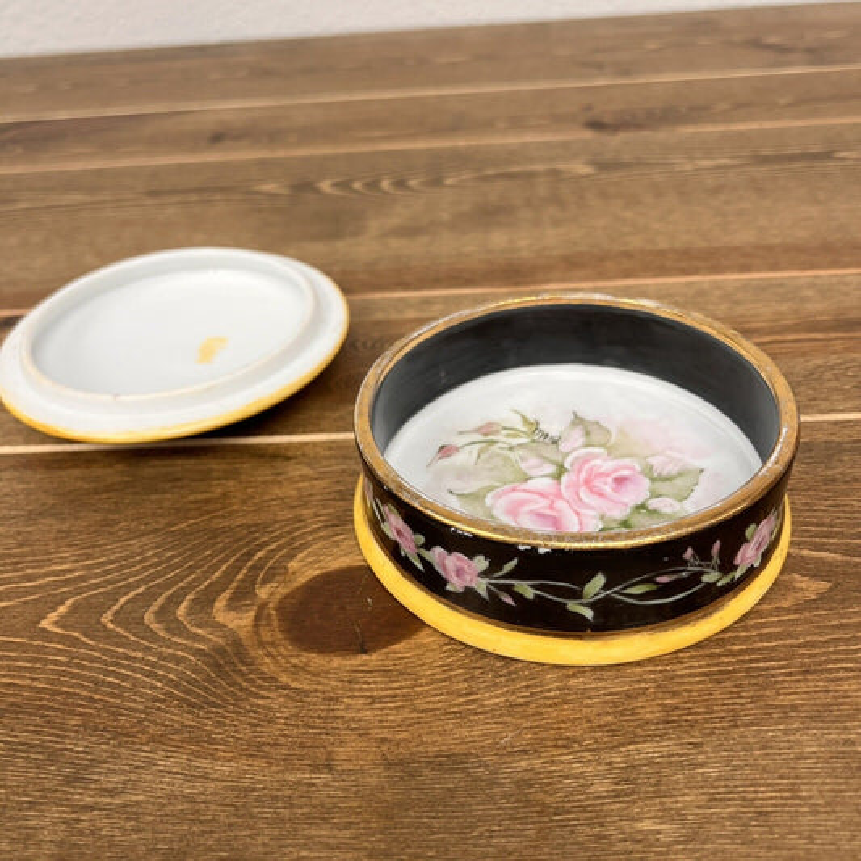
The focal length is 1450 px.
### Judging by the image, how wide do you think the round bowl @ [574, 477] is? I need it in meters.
roughly 0.120 meters

